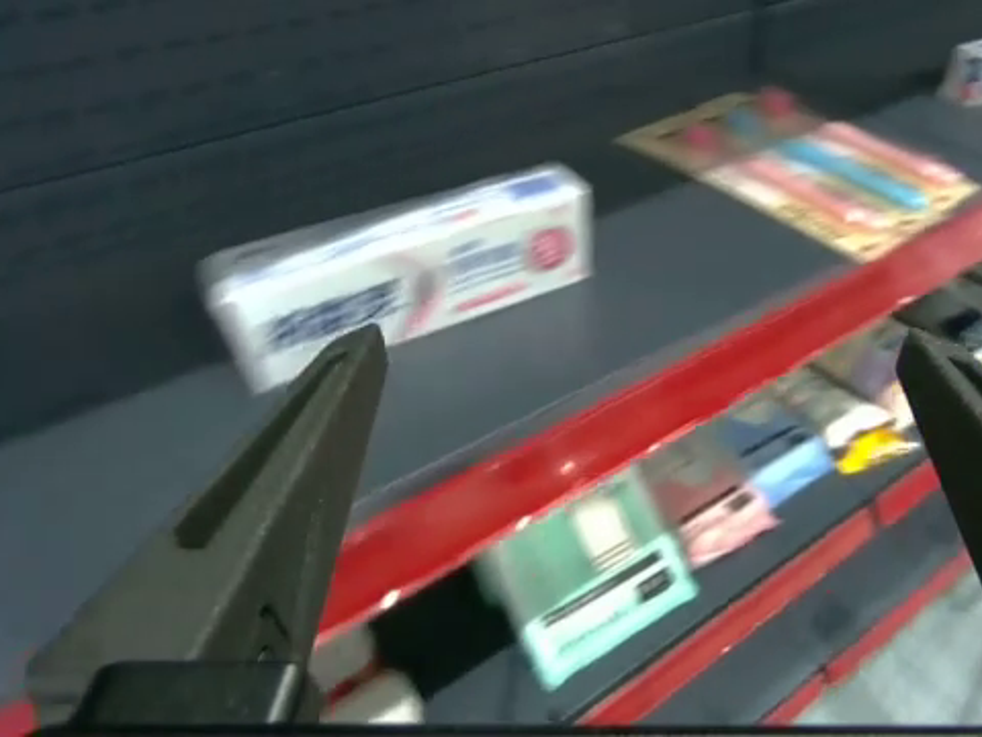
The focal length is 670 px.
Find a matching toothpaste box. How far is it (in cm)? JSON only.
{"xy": [404, 267], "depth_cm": 34.7}
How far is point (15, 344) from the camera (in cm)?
38.7
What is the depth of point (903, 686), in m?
1.129
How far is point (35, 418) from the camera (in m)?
0.342
